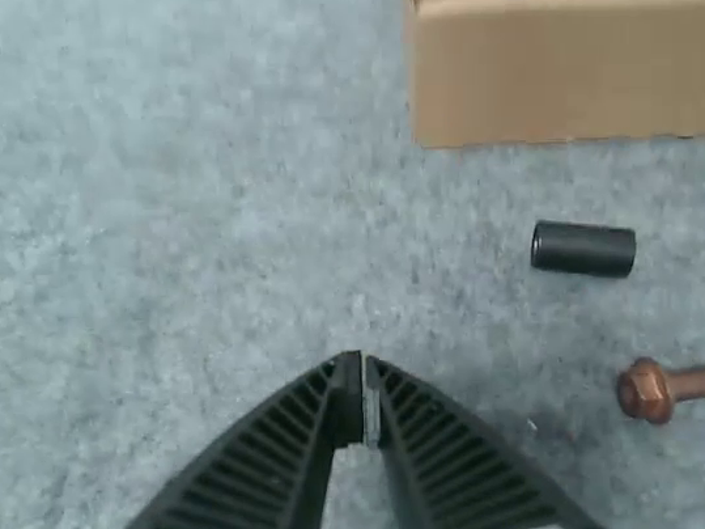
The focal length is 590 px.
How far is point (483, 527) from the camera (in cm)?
8.2
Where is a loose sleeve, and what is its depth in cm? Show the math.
Location: (582, 248)
Edges: (531, 243), (635, 255)
Apparent size = sqrt((635 - 531)^2 + (255 - 243)^2) = 105 px
Real size: about 3.6 cm
Depth = focal length * real size / apparent size = 590 * 3.6 / 105 = 20.2 cm
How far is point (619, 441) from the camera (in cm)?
18.7
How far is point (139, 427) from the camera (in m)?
0.194
